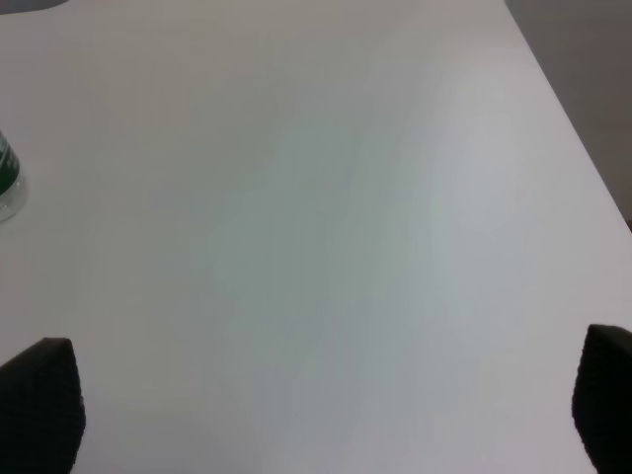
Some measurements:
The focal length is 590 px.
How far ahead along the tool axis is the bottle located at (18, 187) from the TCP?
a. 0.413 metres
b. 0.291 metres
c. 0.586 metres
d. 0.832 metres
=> b
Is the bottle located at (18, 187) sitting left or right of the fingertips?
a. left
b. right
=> a
